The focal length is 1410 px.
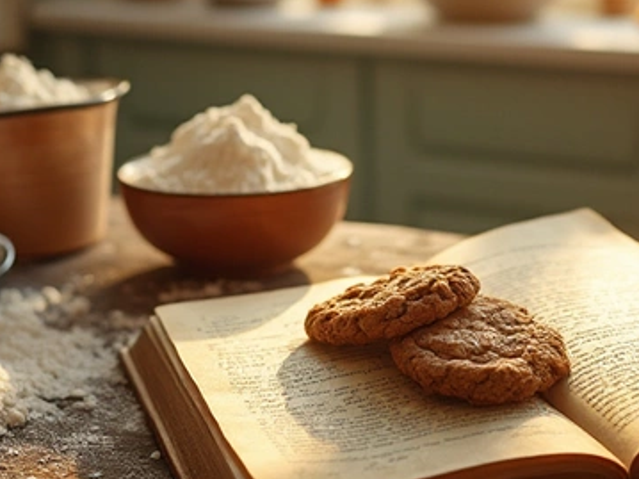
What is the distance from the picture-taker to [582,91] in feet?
7.71

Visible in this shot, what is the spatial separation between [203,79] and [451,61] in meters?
0.56

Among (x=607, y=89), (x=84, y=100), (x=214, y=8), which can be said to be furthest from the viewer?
(x=214, y=8)

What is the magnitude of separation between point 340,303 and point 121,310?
0.31m

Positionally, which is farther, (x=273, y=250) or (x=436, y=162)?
(x=436, y=162)

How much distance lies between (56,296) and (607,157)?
1.32 metres

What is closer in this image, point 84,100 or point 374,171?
point 84,100

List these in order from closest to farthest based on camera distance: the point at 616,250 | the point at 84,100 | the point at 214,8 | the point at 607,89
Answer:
the point at 616,250 → the point at 84,100 → the point at 607,89 → the point at 214,8

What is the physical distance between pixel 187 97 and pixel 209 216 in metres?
1.57

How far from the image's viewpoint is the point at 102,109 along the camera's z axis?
1411 millimetres

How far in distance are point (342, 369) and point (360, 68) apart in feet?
5.49

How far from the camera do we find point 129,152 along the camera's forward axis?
9.49 ft

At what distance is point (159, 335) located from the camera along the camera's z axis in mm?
1066

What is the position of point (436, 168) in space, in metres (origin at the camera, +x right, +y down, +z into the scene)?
(0.21, -0.13, 2.52)

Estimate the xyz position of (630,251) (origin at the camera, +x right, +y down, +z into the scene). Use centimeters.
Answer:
(26, 1, 117)

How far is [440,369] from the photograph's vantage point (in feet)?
2.89

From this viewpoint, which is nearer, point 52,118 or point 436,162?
point 52,118

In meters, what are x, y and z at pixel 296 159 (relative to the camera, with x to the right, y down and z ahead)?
(-0.02, -0.08, 1.33)

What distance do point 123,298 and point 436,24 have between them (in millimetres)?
1406

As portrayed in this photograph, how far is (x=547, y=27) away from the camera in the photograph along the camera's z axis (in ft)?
8.32

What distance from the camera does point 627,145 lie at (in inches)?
92.4

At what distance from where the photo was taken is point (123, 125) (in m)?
2.90

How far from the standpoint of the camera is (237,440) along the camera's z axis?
84 cm
